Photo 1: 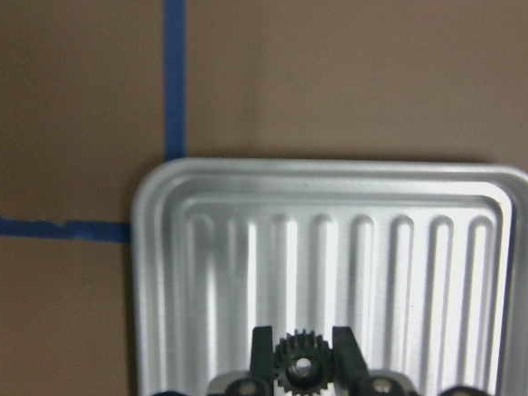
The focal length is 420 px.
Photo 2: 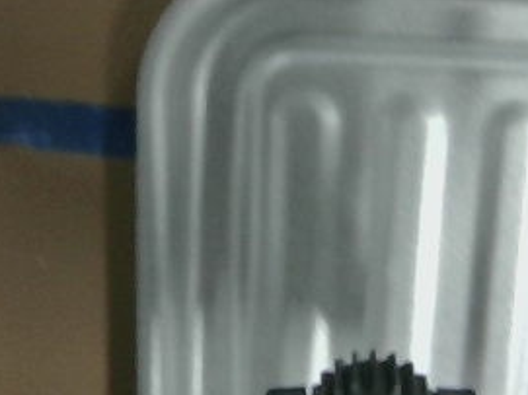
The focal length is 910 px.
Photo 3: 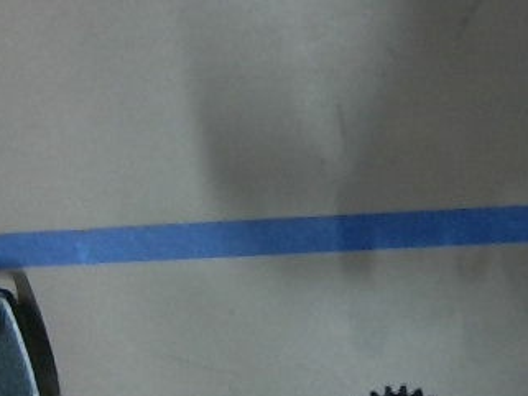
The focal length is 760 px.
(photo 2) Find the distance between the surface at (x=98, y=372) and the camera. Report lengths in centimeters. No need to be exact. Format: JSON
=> {"estimate_cm": 19}
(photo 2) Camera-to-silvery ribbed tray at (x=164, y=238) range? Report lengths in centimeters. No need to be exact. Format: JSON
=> {"estimate_cm": 17}
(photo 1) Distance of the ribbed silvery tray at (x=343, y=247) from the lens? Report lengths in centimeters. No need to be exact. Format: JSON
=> {"estimate_cm": 21}
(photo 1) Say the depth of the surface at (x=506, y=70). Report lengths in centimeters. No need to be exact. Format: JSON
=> {"estimate_cm": 20}
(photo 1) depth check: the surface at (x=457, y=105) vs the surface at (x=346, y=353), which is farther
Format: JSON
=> {"estimate": "surface at (x=457, y=105)"}
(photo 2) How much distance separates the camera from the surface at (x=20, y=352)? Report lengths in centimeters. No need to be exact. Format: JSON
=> {"estimate_cm": 19}
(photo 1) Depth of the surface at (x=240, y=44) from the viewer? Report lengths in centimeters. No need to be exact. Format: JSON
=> {"estimate_cm": 20}
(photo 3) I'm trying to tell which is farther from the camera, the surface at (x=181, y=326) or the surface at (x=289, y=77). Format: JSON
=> {"estimate": "surface at (x=181, y=326)"}
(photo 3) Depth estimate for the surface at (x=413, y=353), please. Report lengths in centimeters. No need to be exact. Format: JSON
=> {"estimate_cm": 19}
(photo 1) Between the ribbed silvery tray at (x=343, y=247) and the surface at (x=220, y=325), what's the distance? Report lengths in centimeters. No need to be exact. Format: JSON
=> {"estimate_cm": 7}
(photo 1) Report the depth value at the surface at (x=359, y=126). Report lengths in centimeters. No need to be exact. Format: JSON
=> {"estimate_cm": 20}
